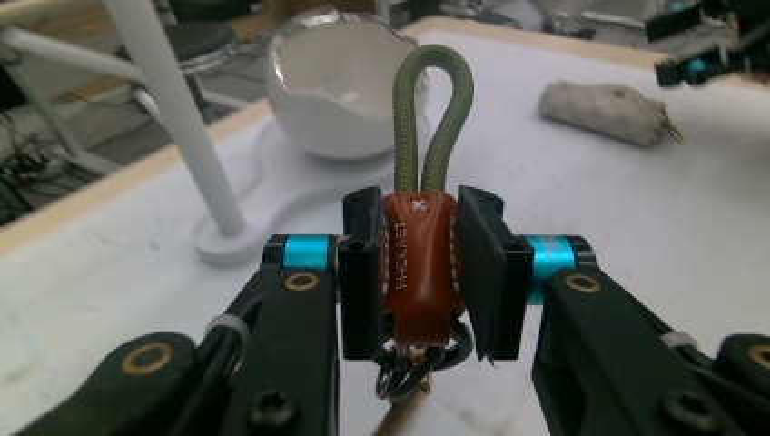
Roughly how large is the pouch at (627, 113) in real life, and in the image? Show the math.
Actual span ≈ 12.9 cm
Edge pixels: (544, 89), (677, 128)
Span in pixels = √((677 − 544)² + (128 − 89)²) = 139 px
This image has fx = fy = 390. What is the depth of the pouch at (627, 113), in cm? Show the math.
Depth = focal length × actual span / span in pixels = 390 × 12.9 / 139 = 36.2 cm
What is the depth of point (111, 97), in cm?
185.1
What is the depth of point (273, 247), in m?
0.093
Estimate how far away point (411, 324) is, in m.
0.095
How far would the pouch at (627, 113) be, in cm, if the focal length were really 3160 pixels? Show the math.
Depth = focal length × actual span / span in pixels = 3160 × 12.9 / 139 = 293.3 cm
